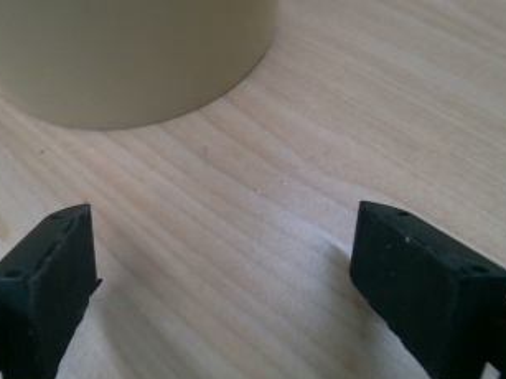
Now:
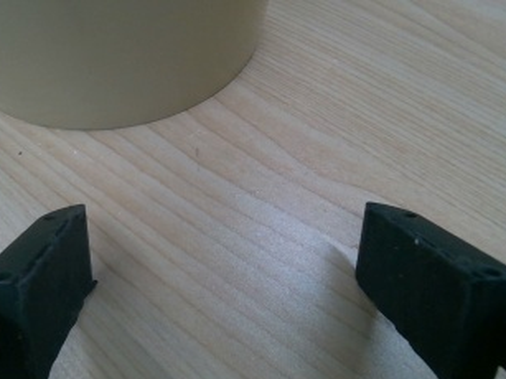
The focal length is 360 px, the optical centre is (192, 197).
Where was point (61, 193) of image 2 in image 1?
[77, 189]
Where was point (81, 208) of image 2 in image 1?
[86, 208]
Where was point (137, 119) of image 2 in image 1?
[149, 119]
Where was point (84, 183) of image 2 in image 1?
[98, 180]
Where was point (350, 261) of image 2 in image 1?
[347, 258]
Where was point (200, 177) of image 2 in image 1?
[206, 175]
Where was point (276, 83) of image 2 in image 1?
[286, 81]
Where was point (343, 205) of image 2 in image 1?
[347, 203]
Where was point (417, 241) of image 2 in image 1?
[408, 239]
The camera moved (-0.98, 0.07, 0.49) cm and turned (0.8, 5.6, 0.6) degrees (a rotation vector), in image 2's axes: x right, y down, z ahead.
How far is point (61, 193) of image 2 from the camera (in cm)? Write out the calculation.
Same point in image 1: (77, 189)
Lens distortion: small
With the camera's turn undone = (77, 189) rotated by (-0.8, -5.6, -0.6) degrees = (37, 195)
Shift in x = 37 - 61 = -24 px
Pixels from centre = 37 - 192 = -155 px
Depth = (focal length * move right - pixels from centre * move ahead) / shift = (360 * (-0.98) - (-155) * 0.49) / (-24) = (-352.8 - (-75.95)) / (-24) = -276.85 / (-24) = 11.5 cm
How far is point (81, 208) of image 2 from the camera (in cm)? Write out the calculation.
Same point in image 1: (86, 208)
Lens distortion: small
With the camera's turn undone = (86, 208) rotated by (-0.8, -5.6, -0.6) degrees = (47, 215)
Shift in x = 47 - 81 = -34 px
Pixels from centre = 47 - 192 = -145 px
Depth = (focal length * move right - pixels from centre * move ahead) / shift = (360 * (-0.98) - (-145) * 0.49) / (-34) = (-352.8 - (-71.05)) / (-34) = -281.75 / (-34) = 8.3 cm
